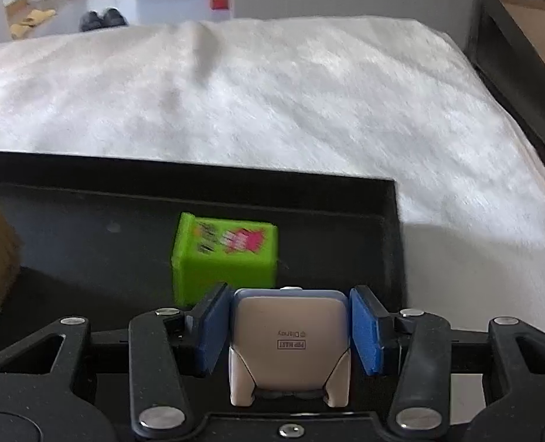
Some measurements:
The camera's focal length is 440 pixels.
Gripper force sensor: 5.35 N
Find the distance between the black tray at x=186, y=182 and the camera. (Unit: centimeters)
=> 28.1 cm
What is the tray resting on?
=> A white cloth-like surface
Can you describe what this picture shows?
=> A gripper with blue fingertips holds a small pale object over a black tray that has a green block in it, with white cloth around the tray.
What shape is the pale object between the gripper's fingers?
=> It is roughly square with rounded corners and two short legs at the bottom.
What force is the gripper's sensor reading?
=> 5.35 N
